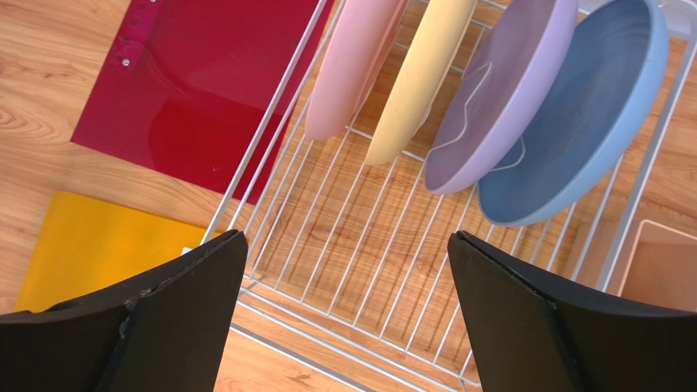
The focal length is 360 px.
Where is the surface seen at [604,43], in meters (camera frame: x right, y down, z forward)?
(0.188, -0.112, 0.259)

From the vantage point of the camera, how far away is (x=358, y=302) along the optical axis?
1.287ft

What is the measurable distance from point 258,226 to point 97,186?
20.2cm

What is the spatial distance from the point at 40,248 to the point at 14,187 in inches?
3.30

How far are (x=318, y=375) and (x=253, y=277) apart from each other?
128 millimetres

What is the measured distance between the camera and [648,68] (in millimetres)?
208

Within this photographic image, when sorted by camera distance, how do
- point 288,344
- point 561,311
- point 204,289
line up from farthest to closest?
point 288,344 → point 204,289 → point 561,311

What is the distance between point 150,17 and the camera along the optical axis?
16.87 inches

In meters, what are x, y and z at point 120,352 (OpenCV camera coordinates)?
(-0.045, 0.031, 0.069)

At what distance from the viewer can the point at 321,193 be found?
40.7cm

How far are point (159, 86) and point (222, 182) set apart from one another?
14.3cm

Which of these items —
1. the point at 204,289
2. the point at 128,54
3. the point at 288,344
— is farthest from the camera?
the point at 128,54

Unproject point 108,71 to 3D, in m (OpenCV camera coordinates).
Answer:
(-0.292, -0.151, 0.424)

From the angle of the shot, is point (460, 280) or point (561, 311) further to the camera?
point (460, 280)

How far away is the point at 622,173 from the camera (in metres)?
0.397

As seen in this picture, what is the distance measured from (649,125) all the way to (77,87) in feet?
2.232

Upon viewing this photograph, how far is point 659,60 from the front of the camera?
0.691ft

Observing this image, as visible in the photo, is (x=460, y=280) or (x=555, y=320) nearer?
(x=555, y=320)

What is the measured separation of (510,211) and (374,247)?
15.4cm

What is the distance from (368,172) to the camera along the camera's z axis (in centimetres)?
40.7

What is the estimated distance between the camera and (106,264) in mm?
404

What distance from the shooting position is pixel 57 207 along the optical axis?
41.4 centimetres

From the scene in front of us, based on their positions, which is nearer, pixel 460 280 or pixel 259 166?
pixel 460 280
